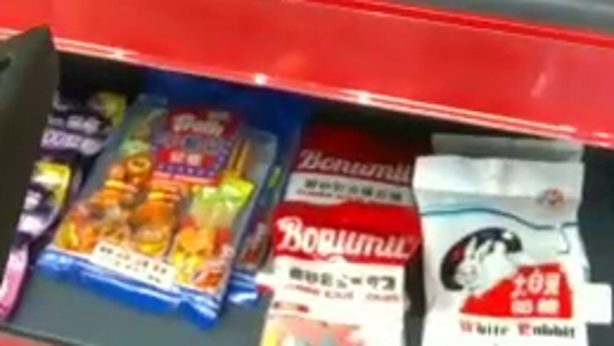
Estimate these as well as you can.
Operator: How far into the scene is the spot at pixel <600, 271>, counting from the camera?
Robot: 681 mm.
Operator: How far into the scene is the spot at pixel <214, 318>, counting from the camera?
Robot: 631 mm.
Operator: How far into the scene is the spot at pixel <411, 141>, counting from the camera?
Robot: 746 mm.
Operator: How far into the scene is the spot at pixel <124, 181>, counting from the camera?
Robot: 696 mm.
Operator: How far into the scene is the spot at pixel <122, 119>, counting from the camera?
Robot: 757 mm.
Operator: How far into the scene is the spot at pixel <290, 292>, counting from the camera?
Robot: 637 mm.
